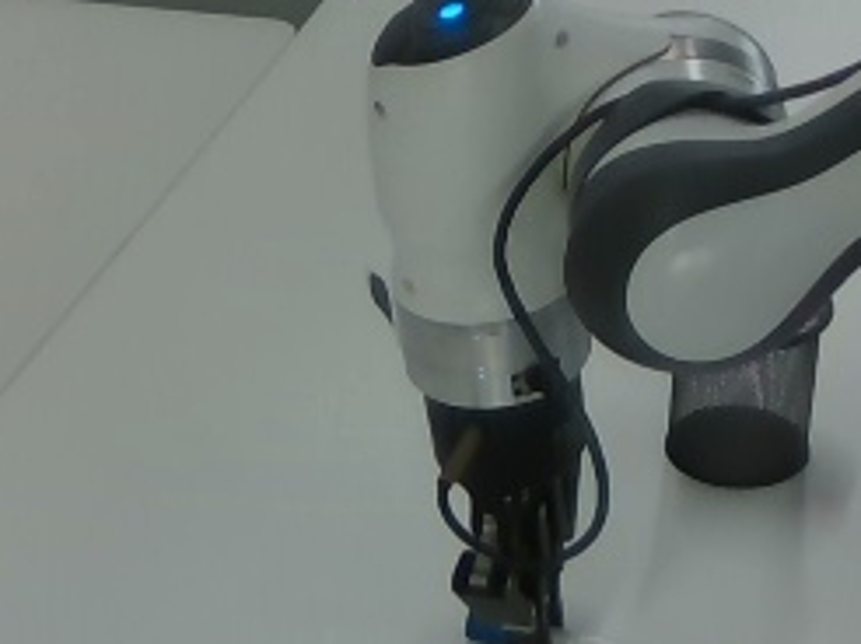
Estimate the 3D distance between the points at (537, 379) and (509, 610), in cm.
13.1
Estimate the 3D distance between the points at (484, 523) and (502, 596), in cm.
3.7
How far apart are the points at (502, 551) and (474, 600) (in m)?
0.030
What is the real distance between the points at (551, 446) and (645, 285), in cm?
17.9
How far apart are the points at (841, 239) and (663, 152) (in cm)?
7.5
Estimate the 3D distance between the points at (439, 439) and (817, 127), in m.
0.261
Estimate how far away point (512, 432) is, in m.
0.976
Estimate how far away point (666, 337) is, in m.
0.829
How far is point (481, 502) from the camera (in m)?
1.006
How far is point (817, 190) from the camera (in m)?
0.801
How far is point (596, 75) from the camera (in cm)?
88.4
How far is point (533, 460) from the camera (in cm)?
98.7
